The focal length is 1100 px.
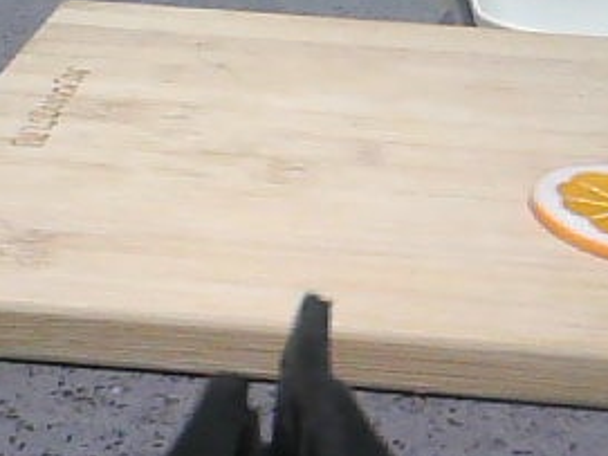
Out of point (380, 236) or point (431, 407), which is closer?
point (431, 407)

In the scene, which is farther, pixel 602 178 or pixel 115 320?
pixel 602 178

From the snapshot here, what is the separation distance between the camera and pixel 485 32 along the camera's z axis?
45.6 centimetres

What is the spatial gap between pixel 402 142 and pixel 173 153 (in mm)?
73

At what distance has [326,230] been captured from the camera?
29.3 cm

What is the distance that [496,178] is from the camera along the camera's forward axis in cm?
32.8

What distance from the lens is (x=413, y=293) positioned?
0.876ft

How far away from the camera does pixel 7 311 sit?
252mm

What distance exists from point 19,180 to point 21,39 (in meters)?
0.178

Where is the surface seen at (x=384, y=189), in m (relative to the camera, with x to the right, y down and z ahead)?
(0.023, -0.011, 0.317)

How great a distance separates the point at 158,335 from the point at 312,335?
127 millimetres

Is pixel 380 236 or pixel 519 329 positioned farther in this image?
pixel 380 236

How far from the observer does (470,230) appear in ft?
0.977

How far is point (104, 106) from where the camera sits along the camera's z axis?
1.182 ft

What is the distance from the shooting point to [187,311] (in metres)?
0.254

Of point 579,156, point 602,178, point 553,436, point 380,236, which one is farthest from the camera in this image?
point 579,156

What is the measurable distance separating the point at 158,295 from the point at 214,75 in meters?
0.151

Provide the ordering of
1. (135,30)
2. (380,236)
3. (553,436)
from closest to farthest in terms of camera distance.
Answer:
(553,436), (380,236), (135,30)

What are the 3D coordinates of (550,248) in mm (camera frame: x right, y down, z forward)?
(65, 5, 291)

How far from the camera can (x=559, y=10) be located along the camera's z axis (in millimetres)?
543

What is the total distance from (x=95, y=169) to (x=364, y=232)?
3.24 inches

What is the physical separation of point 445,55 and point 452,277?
6.78 inches

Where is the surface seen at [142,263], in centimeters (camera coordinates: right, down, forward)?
(-4.0, 0.9, 27.2)
